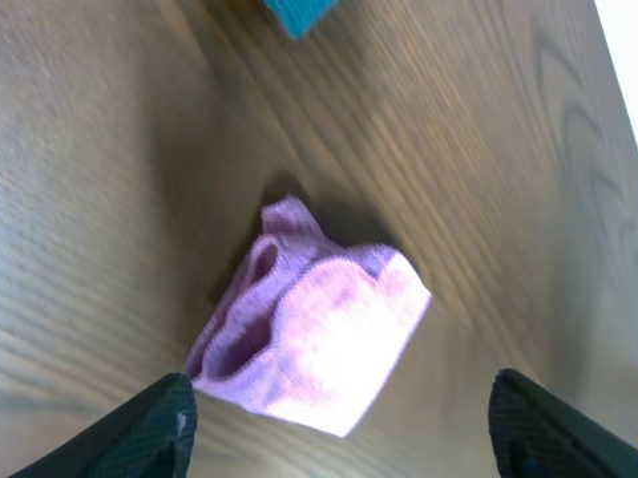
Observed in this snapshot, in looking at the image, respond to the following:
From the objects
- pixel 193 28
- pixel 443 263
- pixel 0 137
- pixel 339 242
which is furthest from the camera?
pixel 443 263

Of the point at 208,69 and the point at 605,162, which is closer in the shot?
the point at 208,69

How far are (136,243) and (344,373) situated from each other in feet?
0.495

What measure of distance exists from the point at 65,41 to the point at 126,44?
26mm

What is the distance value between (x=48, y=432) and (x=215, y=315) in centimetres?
10.0

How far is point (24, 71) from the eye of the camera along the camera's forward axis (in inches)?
7.42

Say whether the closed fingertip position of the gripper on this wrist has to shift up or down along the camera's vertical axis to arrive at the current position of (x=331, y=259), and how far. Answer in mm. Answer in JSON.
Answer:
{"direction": "up", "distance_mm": 23}

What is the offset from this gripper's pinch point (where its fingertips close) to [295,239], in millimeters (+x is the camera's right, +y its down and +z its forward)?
(-16, -34, 157)

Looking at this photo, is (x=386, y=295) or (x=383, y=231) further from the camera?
(x=383, y=231)

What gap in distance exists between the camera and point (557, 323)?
20.34 inches

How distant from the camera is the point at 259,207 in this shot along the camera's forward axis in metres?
0.264

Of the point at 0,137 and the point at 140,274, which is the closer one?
the point at 0,137

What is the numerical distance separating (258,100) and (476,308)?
0.949 feet

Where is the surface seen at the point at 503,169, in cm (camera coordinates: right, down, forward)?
(17.1, -6.5, 39.5)

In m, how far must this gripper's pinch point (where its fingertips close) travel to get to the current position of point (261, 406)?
0.163

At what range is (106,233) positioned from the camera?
8.64 inches

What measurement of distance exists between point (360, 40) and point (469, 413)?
1.231 feet

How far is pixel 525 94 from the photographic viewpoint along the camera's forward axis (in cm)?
39.3

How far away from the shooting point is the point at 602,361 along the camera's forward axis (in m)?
0.624

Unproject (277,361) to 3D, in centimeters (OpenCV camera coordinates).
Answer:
(-2.2, 6.6, 23.4)

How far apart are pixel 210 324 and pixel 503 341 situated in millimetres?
330

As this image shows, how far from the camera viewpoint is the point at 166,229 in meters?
0.236

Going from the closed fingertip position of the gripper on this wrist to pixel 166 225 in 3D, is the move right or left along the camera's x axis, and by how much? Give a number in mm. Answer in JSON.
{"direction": "left", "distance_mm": 84}

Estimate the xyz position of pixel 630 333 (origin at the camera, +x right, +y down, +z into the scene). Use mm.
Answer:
(504, 154, 673)

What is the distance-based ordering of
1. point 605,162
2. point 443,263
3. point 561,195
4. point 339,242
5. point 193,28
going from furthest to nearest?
point 605,162 → point 561,195 → point 443,263 → point 339,242 → point 193,28

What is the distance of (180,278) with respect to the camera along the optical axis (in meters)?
0.245

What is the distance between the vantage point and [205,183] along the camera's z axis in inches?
9.55
